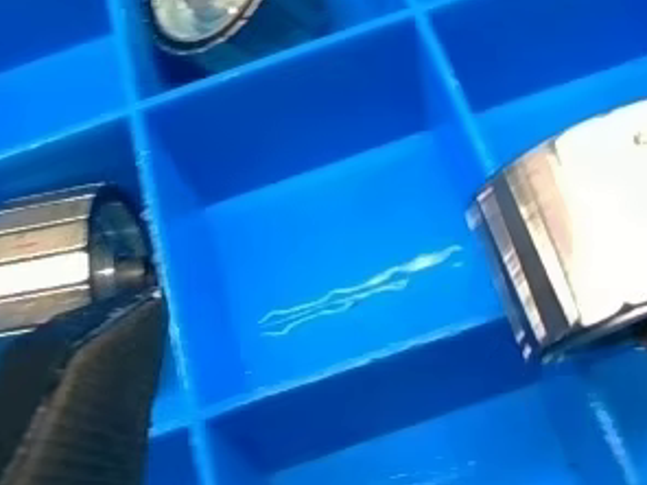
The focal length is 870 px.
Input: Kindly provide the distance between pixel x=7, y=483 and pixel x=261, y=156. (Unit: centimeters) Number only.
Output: 10.5
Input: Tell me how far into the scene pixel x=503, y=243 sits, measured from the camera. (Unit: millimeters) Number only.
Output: 102
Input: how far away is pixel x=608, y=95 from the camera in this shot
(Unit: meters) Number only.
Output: 0.167
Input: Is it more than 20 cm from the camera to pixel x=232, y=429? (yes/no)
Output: no
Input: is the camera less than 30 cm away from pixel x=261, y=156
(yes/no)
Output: yes
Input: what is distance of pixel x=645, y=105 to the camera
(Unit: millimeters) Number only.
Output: 99
